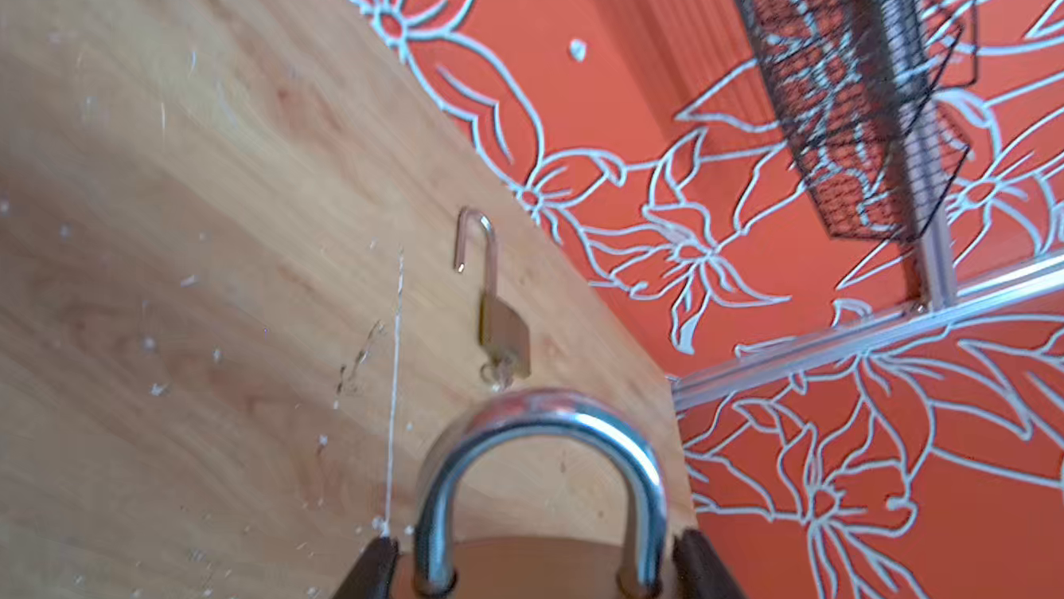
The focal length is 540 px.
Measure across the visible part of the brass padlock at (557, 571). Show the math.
Actual size ≈ 4.0 cm
Edge pixels: (395, 571), (660, 571)
Apparent size = 660 − 395 = 265 px
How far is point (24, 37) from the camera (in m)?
0.214
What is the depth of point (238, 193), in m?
0.276
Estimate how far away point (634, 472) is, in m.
0.076
